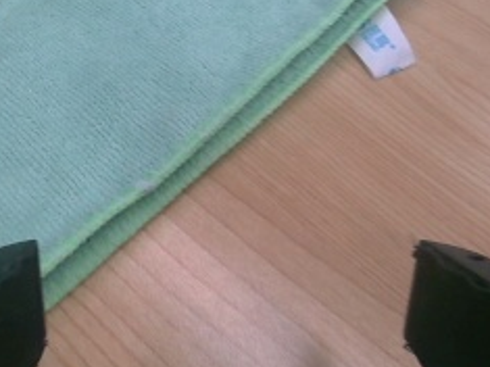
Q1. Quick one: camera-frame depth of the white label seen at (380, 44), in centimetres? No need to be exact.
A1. It's about 18 centimetres away.

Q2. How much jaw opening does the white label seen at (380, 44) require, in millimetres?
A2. I'd put it at 20 millimetres.

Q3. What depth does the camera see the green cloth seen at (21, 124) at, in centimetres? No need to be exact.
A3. Around 16 centimetres.

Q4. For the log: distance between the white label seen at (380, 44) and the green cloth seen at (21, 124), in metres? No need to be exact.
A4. Just about 0.14 metres.

